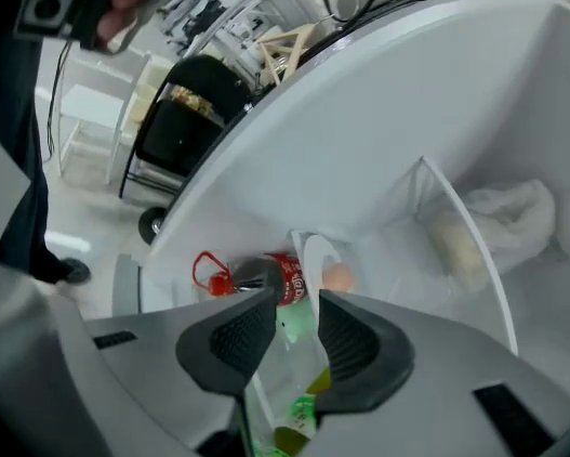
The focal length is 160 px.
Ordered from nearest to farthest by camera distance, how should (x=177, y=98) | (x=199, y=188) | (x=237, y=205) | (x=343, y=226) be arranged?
(x=199, y=188)
(x=237, y=205)
(x=343, y=226)
(x=177, y=98)

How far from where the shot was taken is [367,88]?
7.3cm

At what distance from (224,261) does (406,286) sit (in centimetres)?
43.4

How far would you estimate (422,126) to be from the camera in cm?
10.4

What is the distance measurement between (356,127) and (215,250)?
0.248 m

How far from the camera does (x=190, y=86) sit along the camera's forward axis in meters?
0.552

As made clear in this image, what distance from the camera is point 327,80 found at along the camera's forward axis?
70mm

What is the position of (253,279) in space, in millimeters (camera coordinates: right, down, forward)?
(-50, 82, 257)

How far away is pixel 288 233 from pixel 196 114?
84.4 centimetres

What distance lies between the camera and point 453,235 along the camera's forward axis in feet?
0.672

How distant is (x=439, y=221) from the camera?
0.256m

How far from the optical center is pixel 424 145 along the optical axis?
0.128m

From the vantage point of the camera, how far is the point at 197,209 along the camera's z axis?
15.5cm

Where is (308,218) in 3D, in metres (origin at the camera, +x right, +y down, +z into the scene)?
(0.033, -0.014, 0.225)

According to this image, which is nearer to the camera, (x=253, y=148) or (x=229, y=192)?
(x=253, y=148)

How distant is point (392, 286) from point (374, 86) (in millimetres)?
449

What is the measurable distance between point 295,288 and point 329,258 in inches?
3.25

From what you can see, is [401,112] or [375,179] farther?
[375,179]

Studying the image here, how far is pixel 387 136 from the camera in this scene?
11.4 cm

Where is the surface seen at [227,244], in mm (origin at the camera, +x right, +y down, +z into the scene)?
(-86, 24, 242)

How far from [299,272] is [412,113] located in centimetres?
29.1

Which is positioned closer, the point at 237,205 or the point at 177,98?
the point at 237,205

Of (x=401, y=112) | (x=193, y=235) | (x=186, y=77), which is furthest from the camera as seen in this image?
(x=186, y=77)
